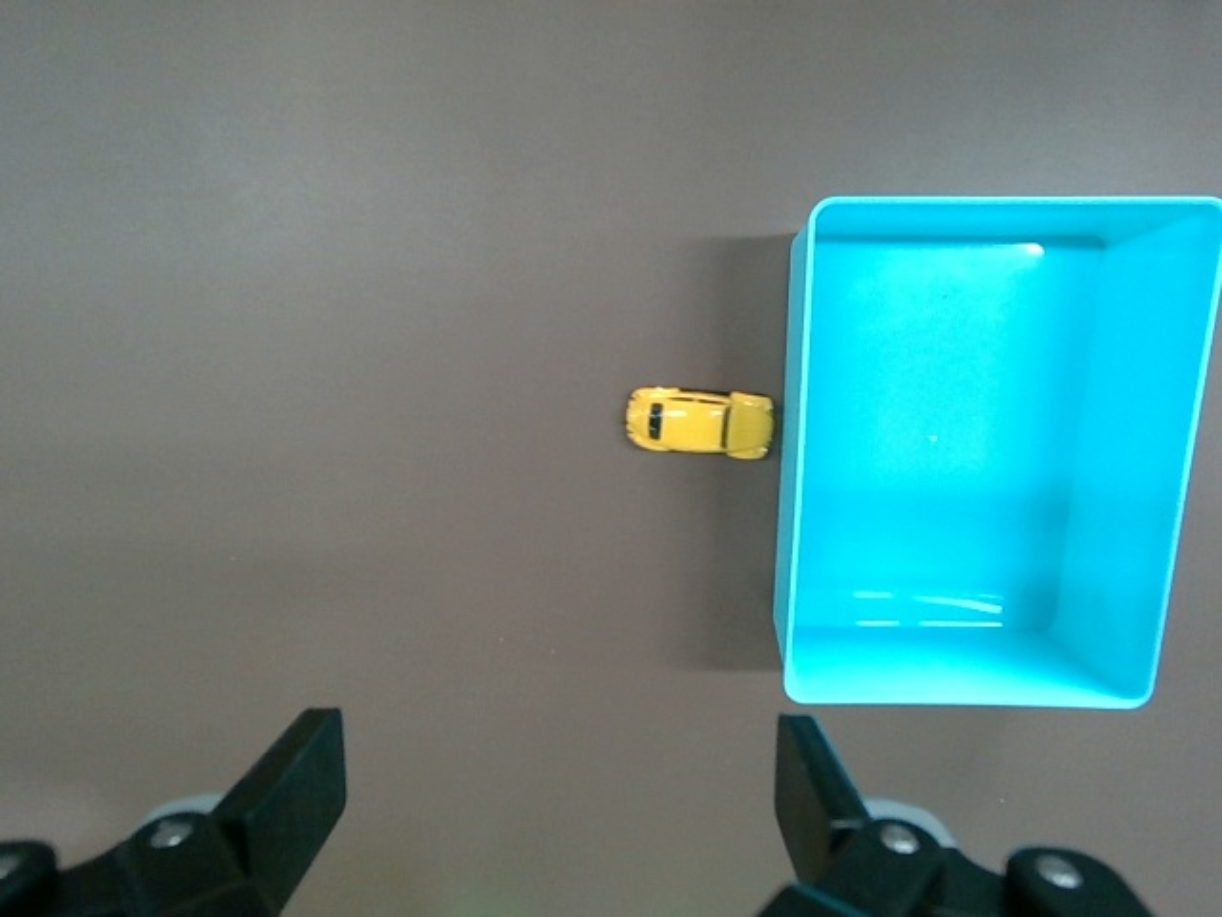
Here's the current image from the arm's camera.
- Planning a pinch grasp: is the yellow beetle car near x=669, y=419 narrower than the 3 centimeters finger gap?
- No
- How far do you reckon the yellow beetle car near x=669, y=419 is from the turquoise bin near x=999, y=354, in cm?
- About 24.7 centimeters.
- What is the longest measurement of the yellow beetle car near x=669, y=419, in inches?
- It's about 4.1 inches long.
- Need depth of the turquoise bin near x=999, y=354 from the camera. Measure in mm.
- About 536 millimeters from the camera.
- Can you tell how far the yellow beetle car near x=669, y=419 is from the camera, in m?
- Around 0.529 meters.
